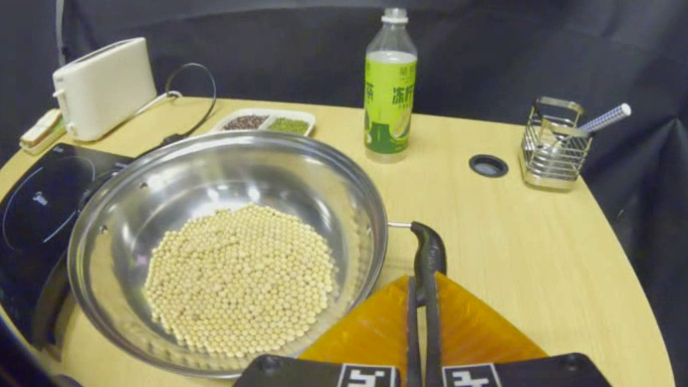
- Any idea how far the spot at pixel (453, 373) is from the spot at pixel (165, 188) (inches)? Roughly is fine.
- Around 12 inches, point to point.
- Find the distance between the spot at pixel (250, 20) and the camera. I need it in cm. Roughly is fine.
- Around 58 centimetres.
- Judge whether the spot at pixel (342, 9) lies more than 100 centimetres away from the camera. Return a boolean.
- False
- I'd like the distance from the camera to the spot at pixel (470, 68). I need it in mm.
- Looks like 555 millimetres.
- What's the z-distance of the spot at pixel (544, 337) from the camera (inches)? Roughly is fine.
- Roughly 8 inches from the viewpoint.
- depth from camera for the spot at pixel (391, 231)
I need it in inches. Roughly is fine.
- Roughly 13 inches from the viewpoint.
